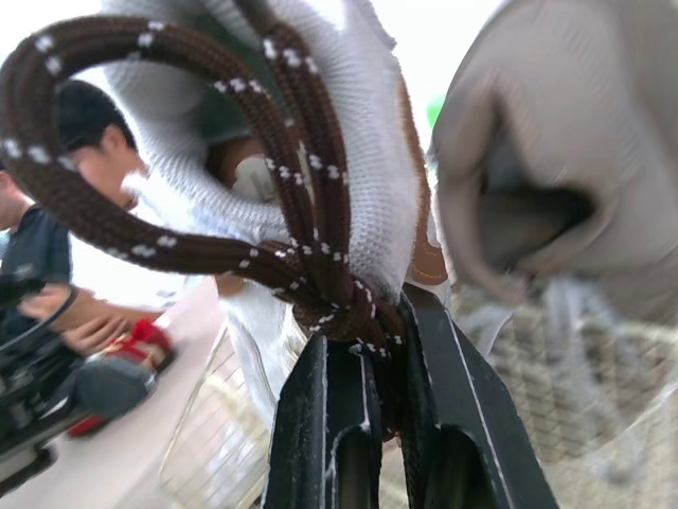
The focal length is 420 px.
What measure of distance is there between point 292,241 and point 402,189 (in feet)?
0.077

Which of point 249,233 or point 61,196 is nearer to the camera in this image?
point 61,196

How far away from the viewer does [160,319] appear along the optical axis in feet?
2.498

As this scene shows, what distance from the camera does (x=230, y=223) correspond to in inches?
3.00

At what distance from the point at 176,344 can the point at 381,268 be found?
2.129ft

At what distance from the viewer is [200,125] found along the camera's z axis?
7.8 centimetres

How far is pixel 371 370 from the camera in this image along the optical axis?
0.065 metres

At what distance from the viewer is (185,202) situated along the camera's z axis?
7.9 centimetres

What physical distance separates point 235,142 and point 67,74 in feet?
0.104

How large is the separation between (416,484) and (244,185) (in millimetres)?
61

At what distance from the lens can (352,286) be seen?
0.066 meters

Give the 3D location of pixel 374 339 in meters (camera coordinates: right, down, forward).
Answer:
(0.006, 0.014, 0.069)

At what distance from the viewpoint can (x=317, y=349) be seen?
0.067 metres

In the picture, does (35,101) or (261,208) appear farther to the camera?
(261,208)

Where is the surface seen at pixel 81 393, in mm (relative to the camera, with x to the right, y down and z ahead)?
(-131, 70, 208)

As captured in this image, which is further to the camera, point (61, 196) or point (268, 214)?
point (268, 214)

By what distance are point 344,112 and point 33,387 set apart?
0.221 metres

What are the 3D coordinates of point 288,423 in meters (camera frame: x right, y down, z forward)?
(-0.007, 0.025, 0.060)

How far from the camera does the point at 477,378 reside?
0.208ft

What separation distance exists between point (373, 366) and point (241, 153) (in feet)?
0.159

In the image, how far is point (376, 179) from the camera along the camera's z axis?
2.77 inches
